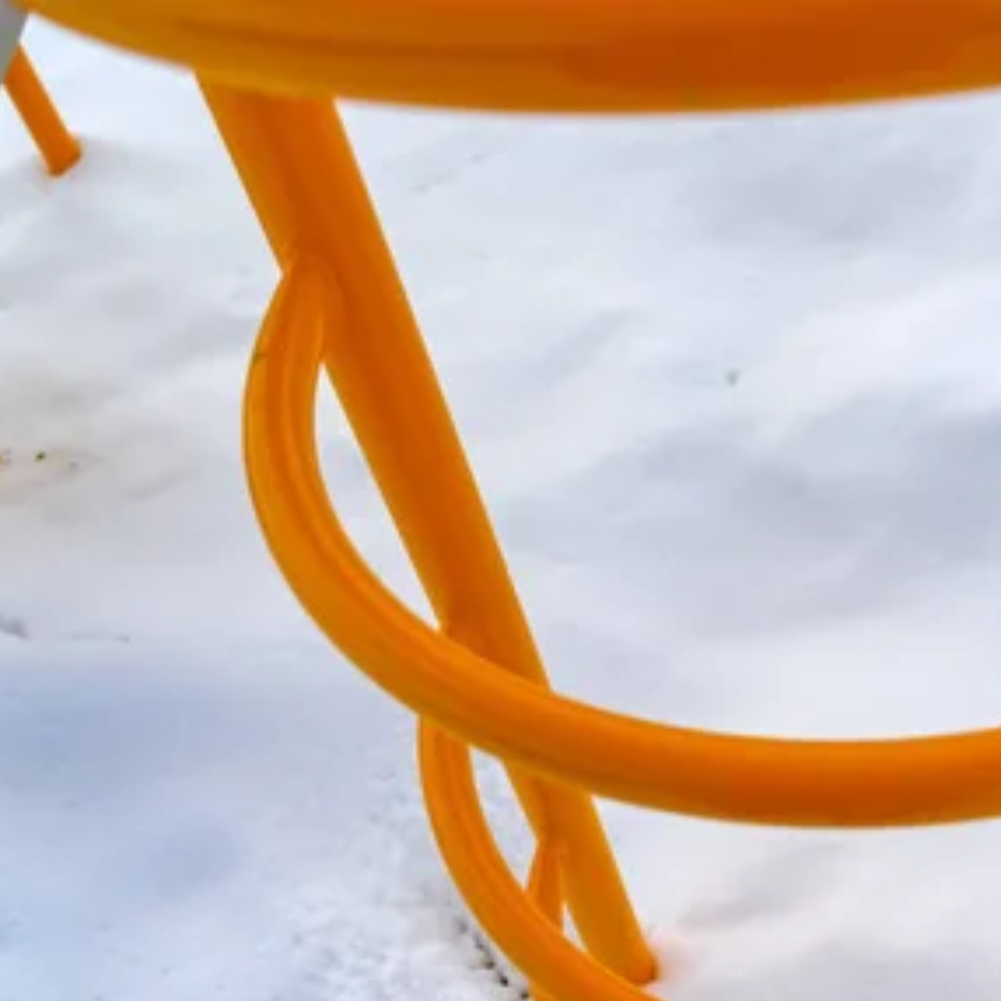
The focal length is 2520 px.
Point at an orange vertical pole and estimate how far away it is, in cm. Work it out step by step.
Position in the image: (414, 453)
Endpoints: (267, 96), (638, 978)
Size in pixels = √((638 − 267)² + (978 − 96)²) = 957 px
Actual size ≈ 46.5 cm
Depth = focal length × actual size ÷ size in pixels = 2520 × 46.5 ÷ 957 = 122.4 cm
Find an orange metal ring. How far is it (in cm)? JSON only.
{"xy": [887, 764], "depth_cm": 101.6}
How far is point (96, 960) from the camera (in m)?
1.67
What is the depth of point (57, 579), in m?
1.85
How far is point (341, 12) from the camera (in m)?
0.86
